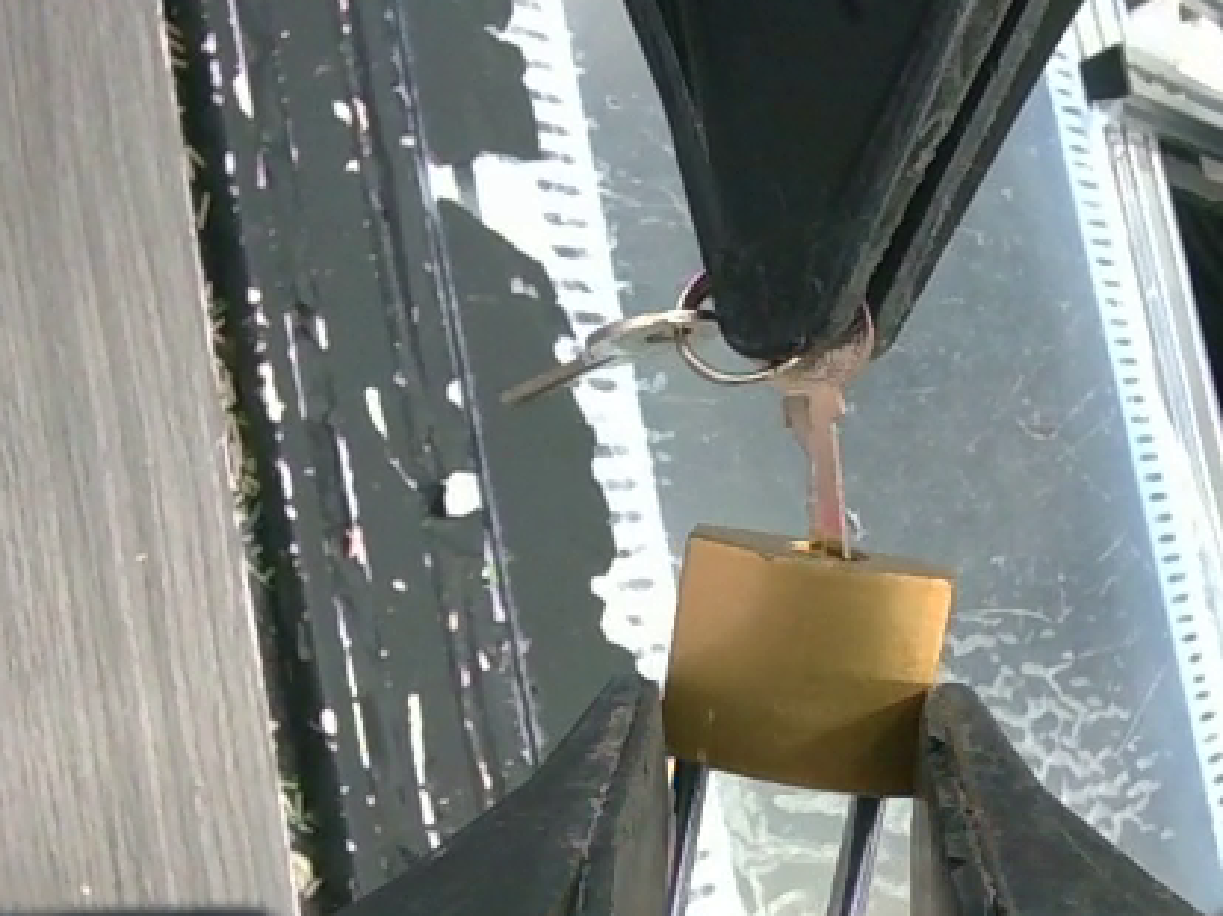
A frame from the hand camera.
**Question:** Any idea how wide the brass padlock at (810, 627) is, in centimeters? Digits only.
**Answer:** 2.9

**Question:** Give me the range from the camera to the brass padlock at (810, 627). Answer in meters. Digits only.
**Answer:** 0.138

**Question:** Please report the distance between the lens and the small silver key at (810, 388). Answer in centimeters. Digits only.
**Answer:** 13.5

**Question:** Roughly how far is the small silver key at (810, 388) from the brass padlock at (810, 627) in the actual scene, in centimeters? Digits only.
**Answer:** 2.6

